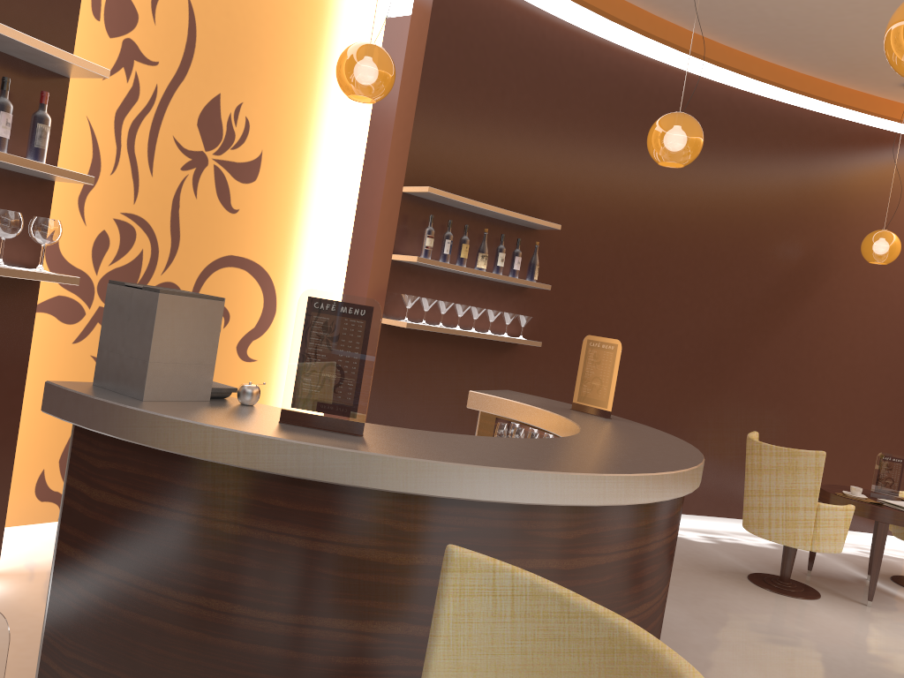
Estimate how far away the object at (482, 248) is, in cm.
548.4
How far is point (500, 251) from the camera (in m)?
5.542
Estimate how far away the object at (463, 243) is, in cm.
535.7
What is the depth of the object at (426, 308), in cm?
521.5
